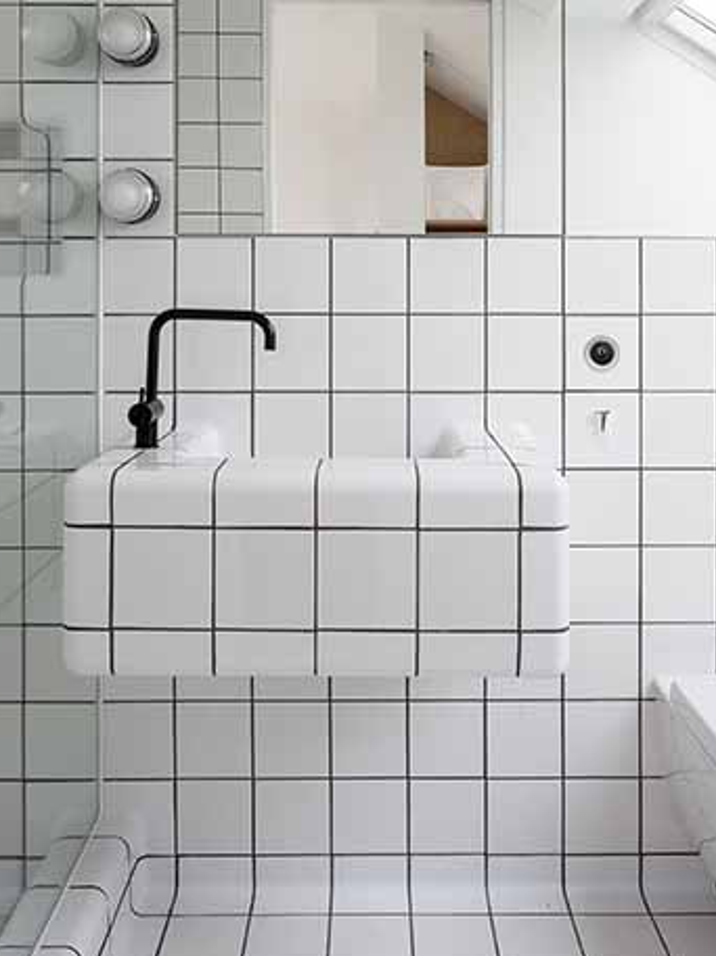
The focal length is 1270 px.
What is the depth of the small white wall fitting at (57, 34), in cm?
190.2
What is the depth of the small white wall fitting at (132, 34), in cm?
224.0
